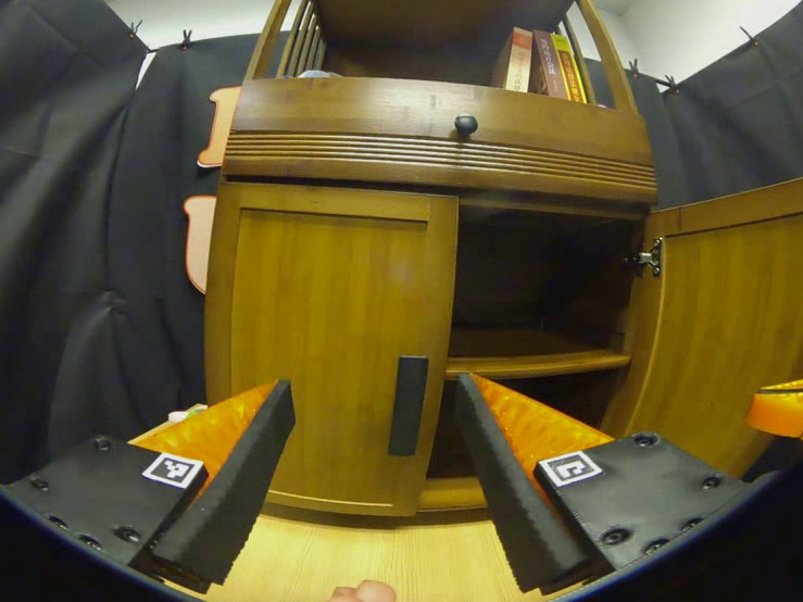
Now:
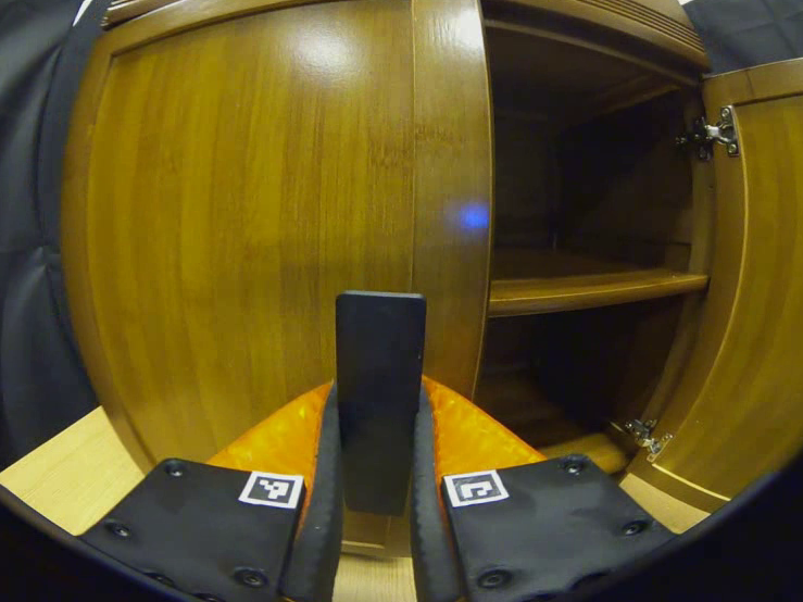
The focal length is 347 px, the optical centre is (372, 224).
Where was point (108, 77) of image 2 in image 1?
[240, 223]
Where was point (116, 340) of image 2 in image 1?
[240, 385]
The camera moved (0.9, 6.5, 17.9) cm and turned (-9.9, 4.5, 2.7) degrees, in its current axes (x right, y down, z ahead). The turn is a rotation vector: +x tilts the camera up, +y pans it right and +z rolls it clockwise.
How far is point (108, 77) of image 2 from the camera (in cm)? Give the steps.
In image 1: (240, 223)
Lens distortion: too large to triangulate
Estimated depth ≈ 17.7 cm
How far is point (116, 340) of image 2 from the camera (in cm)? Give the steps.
In image 1: (240, 385)
Lens distortion: too large to triangulate
Estimated depth ≈ 18.5 cm
